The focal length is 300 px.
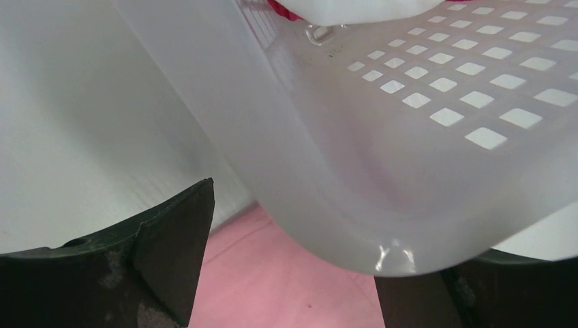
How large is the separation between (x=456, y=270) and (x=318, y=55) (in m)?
0.110

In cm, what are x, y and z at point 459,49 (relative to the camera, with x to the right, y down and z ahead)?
(6.0, -4.1, 10.4)

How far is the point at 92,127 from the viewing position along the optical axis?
0.141m

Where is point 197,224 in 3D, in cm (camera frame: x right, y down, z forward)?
(-4.0, 2.5, 12.5)

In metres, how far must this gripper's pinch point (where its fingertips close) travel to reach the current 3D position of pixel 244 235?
0.045

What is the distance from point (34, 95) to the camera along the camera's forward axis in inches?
5.19

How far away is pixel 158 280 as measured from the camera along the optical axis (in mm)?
90

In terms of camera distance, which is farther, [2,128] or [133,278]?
[2,128]

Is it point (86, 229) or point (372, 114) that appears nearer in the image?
point (372, 114)

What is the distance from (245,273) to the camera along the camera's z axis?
0.609 ft

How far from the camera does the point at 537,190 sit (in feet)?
0.214

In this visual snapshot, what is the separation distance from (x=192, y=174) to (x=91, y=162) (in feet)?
0.159

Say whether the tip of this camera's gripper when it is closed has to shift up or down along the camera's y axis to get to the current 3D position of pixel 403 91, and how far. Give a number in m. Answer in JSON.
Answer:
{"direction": "up", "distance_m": 0.042}

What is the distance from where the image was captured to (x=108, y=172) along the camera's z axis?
5.87 inches

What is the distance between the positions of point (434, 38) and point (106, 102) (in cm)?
14.8

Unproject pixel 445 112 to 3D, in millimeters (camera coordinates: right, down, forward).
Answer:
(45, -15, 86)

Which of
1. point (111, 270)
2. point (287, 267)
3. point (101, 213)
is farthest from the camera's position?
point (287, 267)

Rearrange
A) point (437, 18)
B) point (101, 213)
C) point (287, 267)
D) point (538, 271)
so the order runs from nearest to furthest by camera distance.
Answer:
1. point (538, 271)
2. point (437, 18)
3. point (101, 213)
4. point (287, 267)

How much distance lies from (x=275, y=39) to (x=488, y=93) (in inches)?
3.64

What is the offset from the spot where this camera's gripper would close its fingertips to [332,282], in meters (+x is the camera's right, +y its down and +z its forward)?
(0.032, 0.064, 0.054)

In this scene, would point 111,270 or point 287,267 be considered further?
point 287,267

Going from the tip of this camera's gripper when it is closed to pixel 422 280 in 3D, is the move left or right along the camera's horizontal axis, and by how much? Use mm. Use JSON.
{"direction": "right", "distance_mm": 40}

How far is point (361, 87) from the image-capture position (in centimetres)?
11.2

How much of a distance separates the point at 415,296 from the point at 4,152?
18.3 cm

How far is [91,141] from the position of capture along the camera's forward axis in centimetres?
14.3

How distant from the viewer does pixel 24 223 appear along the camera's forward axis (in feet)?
0.488

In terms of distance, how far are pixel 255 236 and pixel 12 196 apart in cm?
12.4
